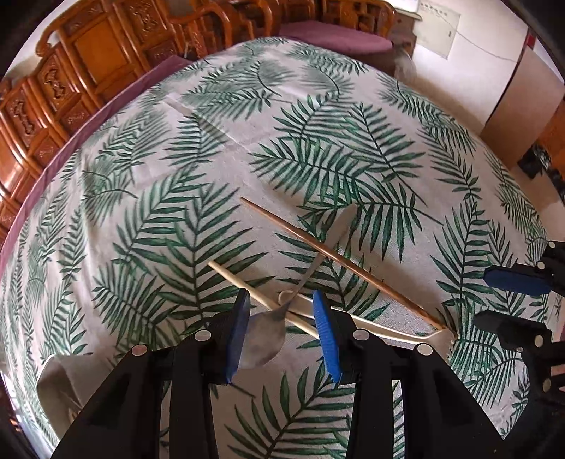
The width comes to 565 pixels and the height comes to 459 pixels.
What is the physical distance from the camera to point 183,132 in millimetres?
219

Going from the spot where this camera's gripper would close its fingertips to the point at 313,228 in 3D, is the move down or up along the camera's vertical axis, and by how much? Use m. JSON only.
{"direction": "up", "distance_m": 0.043}

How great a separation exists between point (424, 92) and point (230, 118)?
169.6 cm

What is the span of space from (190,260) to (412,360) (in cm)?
15.8

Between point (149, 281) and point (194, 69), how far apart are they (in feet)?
1.30

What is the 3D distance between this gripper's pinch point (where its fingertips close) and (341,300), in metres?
0.04

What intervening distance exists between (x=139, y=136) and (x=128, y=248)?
6.86 inches

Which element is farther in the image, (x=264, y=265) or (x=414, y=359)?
(x=264, y=265)

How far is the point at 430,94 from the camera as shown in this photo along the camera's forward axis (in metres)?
1.04

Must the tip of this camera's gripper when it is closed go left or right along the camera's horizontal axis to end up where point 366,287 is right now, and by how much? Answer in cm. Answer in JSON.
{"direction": "right", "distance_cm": 6.0}

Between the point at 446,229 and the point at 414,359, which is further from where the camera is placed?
the point at 446,229

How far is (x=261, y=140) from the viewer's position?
200 mm

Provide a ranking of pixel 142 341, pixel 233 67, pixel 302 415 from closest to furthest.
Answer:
pixel 302 415 < pixel 142 341 < pixel 233 67

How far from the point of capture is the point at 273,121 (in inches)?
8.32

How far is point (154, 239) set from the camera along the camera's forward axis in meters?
0.17

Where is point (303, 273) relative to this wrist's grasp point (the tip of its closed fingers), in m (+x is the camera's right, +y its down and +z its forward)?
(0.015, -0.012, 0.020)

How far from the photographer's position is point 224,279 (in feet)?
0.50

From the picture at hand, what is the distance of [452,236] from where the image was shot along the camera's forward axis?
152 mm

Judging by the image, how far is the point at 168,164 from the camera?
0.20 m

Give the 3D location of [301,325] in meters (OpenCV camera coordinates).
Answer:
(0.012, 0.056, 0.135)

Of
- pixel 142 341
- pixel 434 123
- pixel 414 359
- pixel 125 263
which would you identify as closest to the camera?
pixel 414 359

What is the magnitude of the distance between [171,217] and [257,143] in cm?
10.8

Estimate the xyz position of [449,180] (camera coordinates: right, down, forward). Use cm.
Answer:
(17.7, -6.4, 17.4)

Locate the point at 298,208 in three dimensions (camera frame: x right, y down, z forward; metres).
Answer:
(0.013, -0.026, 0.170)

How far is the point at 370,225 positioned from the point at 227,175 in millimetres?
130

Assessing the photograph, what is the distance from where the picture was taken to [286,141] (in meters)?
0.20
